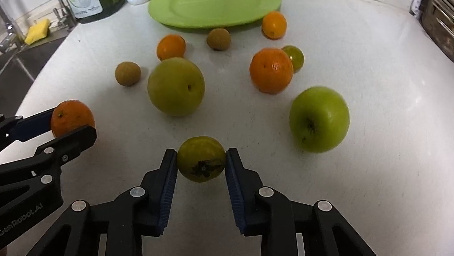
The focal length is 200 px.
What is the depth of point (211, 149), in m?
0.112
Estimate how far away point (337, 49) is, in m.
0.214
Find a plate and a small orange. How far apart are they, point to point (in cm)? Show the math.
Plate: at (216, 0), depth ≈ 31.1 cm
Small orange: at (271, 65), depth ≈ 16.3 cm
Difference in the image plane ≈ 14.3 cm
Depth difference = 31.1 − 16.3 = 14.8 cm
Total distance = √(difference in the image plane² + depth difference²) = √(14.3² + 14.8²) = 20.6 cm
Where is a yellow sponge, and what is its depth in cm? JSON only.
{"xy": [38, 31], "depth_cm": 40.7}
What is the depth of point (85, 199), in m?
0.139
